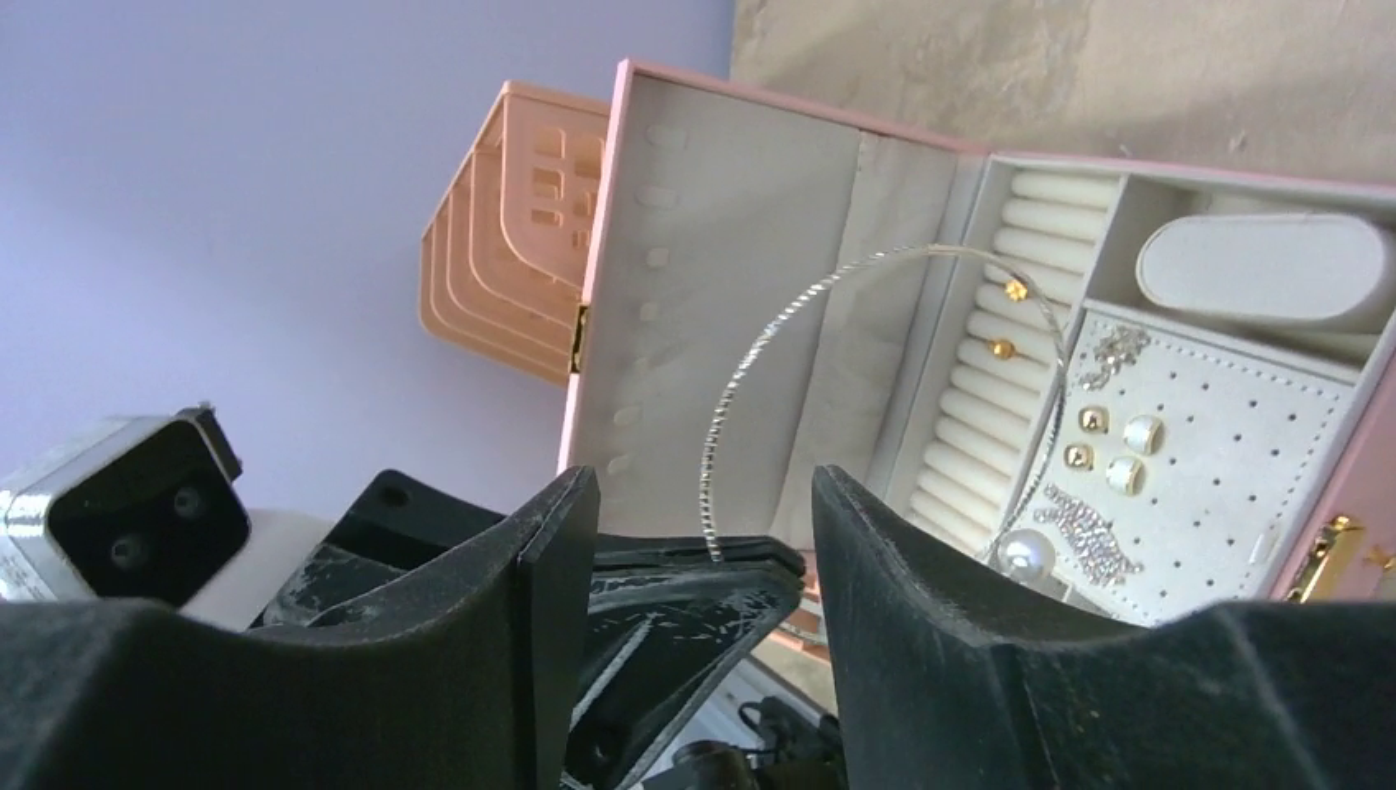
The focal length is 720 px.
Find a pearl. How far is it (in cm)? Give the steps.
Pixel: (1024, 547)
Endpoints: (998, 556), (1054, 556)
Size in pixels = 1054 − 998 = 56 px
Physical size ≈ 2.4 cm
Distance from the camera = focal length × physical size ÷ size in pixels = 720 × 2.4 ÷ 56 = 30.9 cm
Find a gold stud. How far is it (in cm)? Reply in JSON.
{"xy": [1092, 418], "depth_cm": 28.1}
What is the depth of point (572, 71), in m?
0.675
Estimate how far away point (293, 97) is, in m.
0.571
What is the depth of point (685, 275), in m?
0.328
